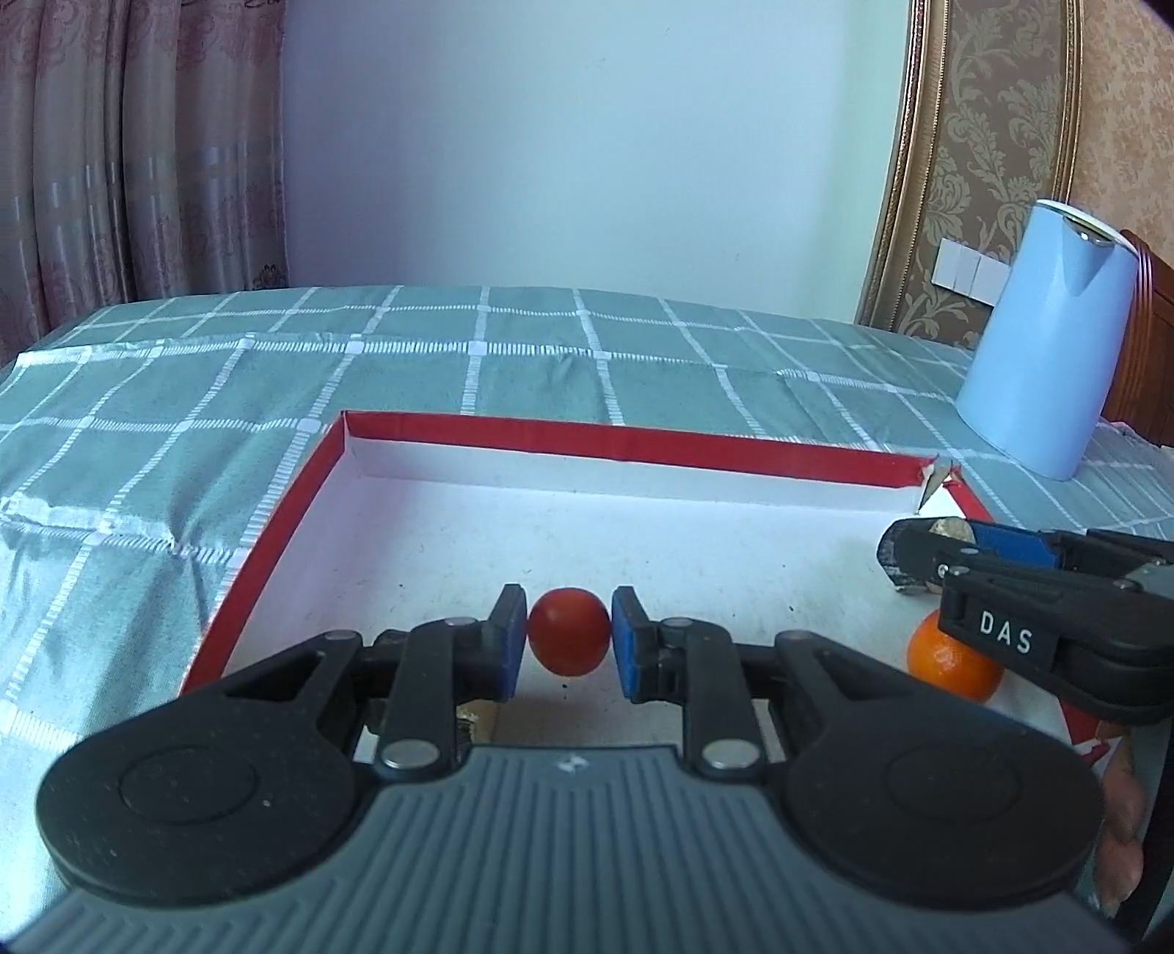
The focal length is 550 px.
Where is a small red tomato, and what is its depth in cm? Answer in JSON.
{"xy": [569, 627], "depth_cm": 13.6}
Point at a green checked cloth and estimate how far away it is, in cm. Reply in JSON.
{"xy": [156, 428], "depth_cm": 26.3}
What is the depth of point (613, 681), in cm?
17.3
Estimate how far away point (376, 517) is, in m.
0.227
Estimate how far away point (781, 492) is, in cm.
25.8
